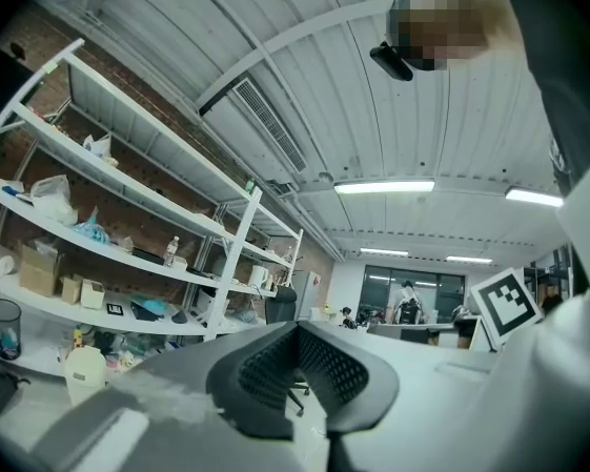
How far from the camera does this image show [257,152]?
1.757 m

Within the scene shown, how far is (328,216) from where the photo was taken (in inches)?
134.70

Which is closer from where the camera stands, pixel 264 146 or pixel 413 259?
pixel 264 146

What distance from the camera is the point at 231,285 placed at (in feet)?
4.265

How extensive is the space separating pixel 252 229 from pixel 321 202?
145.6 centimetres

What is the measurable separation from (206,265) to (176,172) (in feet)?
3.420

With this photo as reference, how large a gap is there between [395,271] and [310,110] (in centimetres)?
509.6

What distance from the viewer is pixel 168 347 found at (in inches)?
39.52

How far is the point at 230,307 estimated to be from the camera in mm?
1966

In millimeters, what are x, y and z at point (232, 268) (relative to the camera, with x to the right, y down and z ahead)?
(-535, 282, 1300)

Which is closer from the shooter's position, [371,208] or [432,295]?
[371,208]

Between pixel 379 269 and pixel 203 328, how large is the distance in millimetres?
5172

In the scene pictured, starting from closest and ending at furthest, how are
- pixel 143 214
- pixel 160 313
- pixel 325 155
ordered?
pixel 160 313 < pixel 143 214 < pixel 325 155

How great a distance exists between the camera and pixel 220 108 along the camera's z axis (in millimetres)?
1235

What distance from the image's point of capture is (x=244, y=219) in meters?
1.392

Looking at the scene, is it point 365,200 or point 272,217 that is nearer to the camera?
point 272,217

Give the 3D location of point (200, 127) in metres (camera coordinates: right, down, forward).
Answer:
(-1.074, -1.253, 1.456)

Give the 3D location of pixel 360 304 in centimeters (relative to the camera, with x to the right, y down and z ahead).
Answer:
(207.1, 215.6, 459.9)

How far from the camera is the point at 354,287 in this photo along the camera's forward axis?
479.6 centimetres

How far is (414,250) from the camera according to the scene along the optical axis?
3.790 metres

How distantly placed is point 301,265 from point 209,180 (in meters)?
2.654

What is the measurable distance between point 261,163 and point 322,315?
3343 millimetres

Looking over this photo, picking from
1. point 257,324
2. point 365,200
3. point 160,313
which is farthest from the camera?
point 365,200
